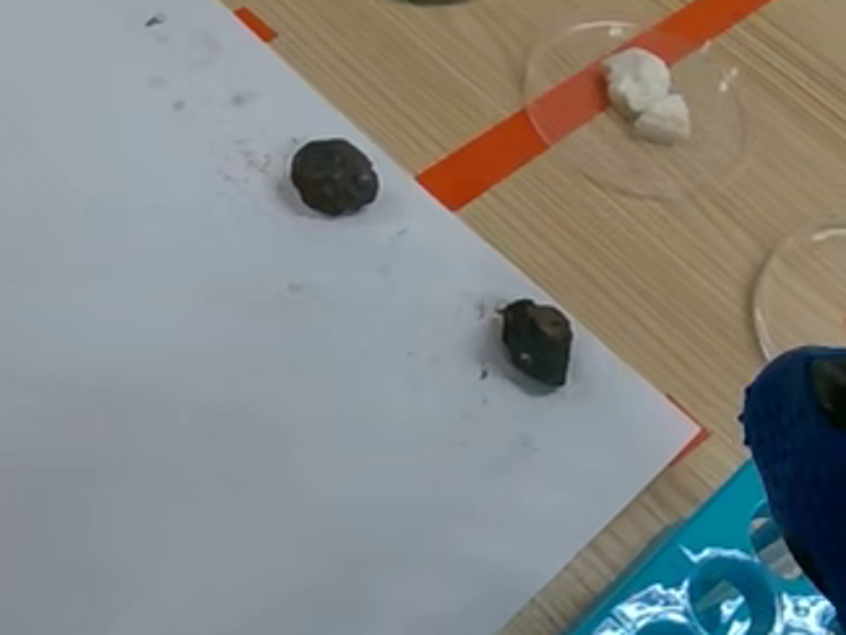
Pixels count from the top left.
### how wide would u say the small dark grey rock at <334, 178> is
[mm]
26 mm

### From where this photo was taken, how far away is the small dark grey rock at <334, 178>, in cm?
34.5 cm

